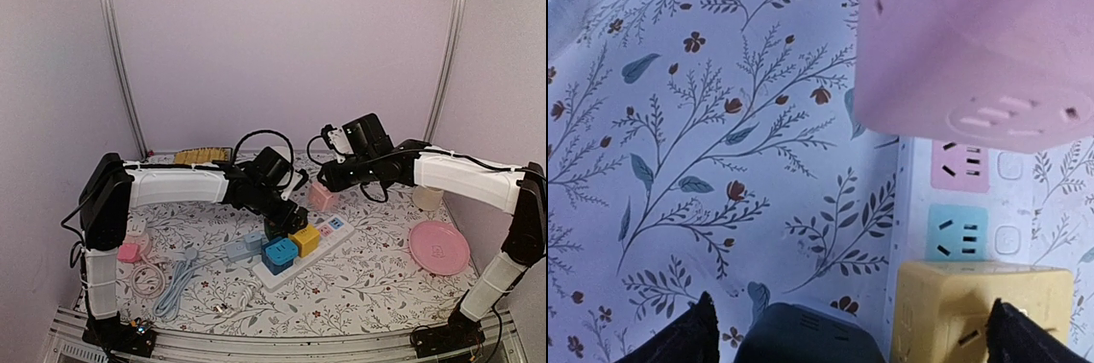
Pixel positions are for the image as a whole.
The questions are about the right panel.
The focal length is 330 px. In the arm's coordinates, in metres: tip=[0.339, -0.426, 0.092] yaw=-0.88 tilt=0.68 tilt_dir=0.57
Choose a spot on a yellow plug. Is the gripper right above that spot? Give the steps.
Yellow plug: at (980, 317)
Where the gripper would land: (838, 285)
Offset right in the picture ≈ 0.043 m
Offset up in the picture ≈ 0.000 m
Picture right, in the arm's axes = (cos(yaw), sin(yaw)) = (cos(-0.88), sin(-0.88)) = (0.637, -0.771)
Picture up, in the arm's axes = (-sin(yaw), cos(yaw)) = (0.771, 0.637)
Move = offset right · picture right + offset up · picture up = 0.043 · (0.637, -0.771) + 0.000 · (0.771, 0.637) = (0.027, -0.033) m
Target = tip + move = (0.339, -0.426) + (0.027, -0.033) = (0.366, -0.459) m
Distance to move = √(0.027² + (-0.033)²) = 0.043 m
Lined up (within 0.02 m)? 0.043 ≥ 0.02, so no
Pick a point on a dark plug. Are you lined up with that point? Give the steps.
Dark plug: at (806, 360)
Where the gripper would land: (838, 285)
Offset right in the picture ≈ -0.014 m
Offset up in the picture ≈ -0.013 m
Picture right, in the arm's axes = (cos(yaw), sin(yaw)) = (cos(-0.88), sin(-0.88)) = (0.637, -0.771)
Picture up, in the arm's axes = (-sin(yaw), cos(yaw)) = (0.771, 0.637)
Move = offset right · picture right + offset up · picture up = -0.014 · (0.637, -0.771) + (-0.013) · (0.771, 0.637) = (-0.019, 0.003) m
Target = tip + move = (0.339, -0.426) + (-0.019, 0.003) = (0.320, -0.423) m
Distance to move = √((-0.019)² + 0.003²) = 0.019 m
Lined up (within 0.02 m)? 0.019 < 0.02, so yes
